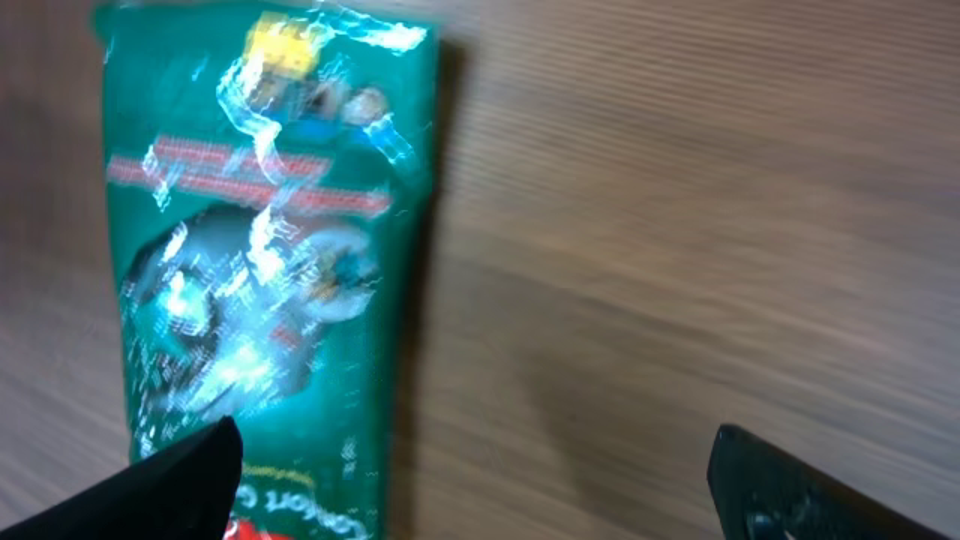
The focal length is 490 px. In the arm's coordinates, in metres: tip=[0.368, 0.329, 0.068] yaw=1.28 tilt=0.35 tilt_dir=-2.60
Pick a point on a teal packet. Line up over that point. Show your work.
Teal packet: pixel (267, 98)
Spot straight below the gripper: (534, 327)
Gap right in the image: about -0.085 m
Gap up in the image: about 0.076 m
Image right, in the arm's axes = (cos(yaw), sin(yaw)) = (cos(1.28), sin(1.28)) = (0.287, 0.958)
Image up, in the arm's axes = (-sin(yaw), cos(yaw)) = (-0.958, 0.287)
Move = gap right * image right + gap up * image up = -0.085 * (0.287, 0.958) + 0.076 * (-0.958, 0.287) = (-0.097, -0.060) m
New position = tip + move = (0.368, 0.329) + (-0.097, -0.060) = (0.271, 0.269) m
Length of the move = sqrt((-0.097)^2 + (-0.060)^2) = 0.114 m
Lined up already (within 0.02 m)? 0.114 >= 0.02, so no
